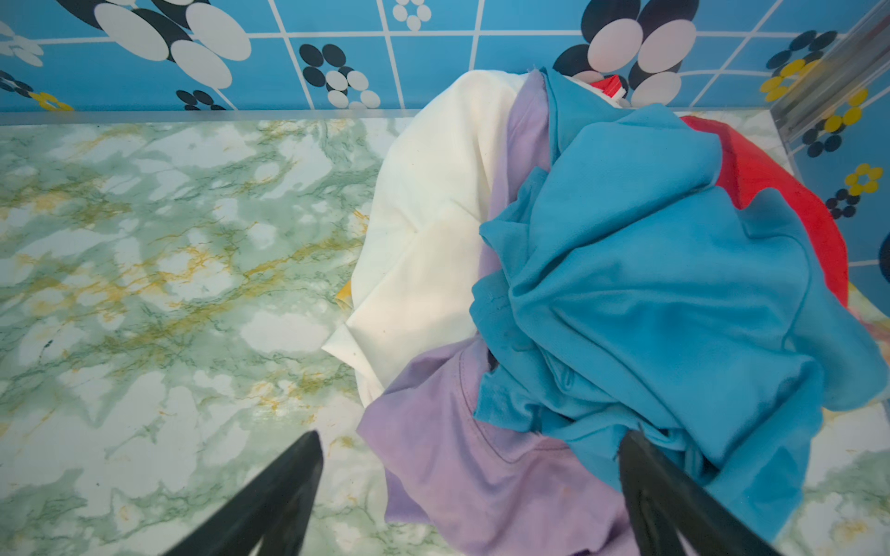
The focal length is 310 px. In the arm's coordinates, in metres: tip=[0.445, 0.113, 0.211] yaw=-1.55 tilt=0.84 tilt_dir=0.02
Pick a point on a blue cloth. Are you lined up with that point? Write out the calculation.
Blue cloth: pixel (659, 317)
Going straight down, the gripper lands at: (465, 423)
Gap right in the image ~ 0.103 m
Gap up in the image ~ 0.050 m
Image right, in the arm's axes = (cos(yaw), sin(yaw)) = (cos(-1.55), sin(-1.55)) = (0.021, -1.000)
Image up, in the arm's axes = (-sin(yaw), cos(yaw)) = (1.000, 0.021)
Move = gap right * image right + gap up * image up = 0.103 * (0.021, -1.000) + 0.050 * (1.000, 0.021) = (0.052, -0.102) m
Target = tip + move = (0.445, 0.113) + (0.052, -0.102) = (0.497, 0.011) m
Distance to move = sqrt(0.052**2 + (-0.102)**2) = 0.114 m
Lined up (within 0.02 m)? 0.114 >= 0.02, so no
